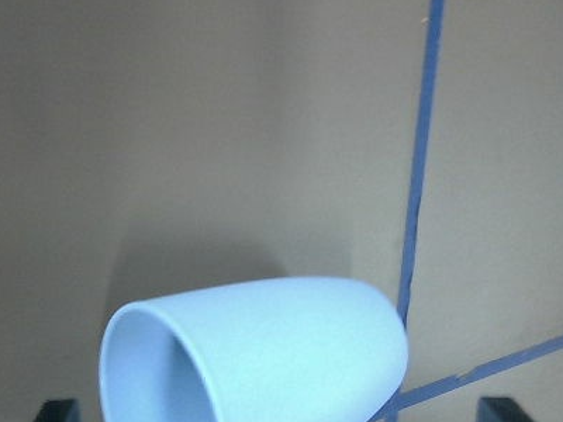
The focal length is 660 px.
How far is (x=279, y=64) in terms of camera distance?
0.28 metres

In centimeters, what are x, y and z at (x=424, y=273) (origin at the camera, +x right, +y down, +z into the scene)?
(7.7, 3.4, 36.1)

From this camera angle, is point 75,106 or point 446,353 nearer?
point 75,106

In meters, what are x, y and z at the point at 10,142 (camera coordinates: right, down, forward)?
(-0.094, -0.024, 0.223)

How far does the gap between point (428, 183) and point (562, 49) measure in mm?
124

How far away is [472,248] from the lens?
0.38 metres

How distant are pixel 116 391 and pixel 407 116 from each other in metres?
0.19

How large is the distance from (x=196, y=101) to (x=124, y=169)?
0.04 meters

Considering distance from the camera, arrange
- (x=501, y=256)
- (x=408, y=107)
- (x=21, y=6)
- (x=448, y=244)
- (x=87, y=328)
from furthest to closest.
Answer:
(x=501, y=256), (x=448, y=244), (x=408, y=107), (x=87, y=328), (x=21, y=6)

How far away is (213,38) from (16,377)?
151mm

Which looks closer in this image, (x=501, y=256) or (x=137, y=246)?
(x=137, y=246)

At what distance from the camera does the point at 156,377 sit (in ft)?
0.81

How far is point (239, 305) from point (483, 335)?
23.2 cm

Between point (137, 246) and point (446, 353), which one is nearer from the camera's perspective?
point (137, 246)

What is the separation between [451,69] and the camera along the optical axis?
1.134 ft

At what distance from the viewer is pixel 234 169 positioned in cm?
27.9

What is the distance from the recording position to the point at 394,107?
327 millimetres

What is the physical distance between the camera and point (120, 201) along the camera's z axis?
25.1cm

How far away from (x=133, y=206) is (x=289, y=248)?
0.08m

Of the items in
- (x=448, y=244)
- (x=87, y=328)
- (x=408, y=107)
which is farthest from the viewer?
(x=448, y=244)

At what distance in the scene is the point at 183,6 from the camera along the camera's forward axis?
0.25m

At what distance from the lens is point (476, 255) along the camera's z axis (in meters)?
0.39

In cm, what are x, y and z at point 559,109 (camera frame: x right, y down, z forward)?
(16.3, -6.0, 40.6)
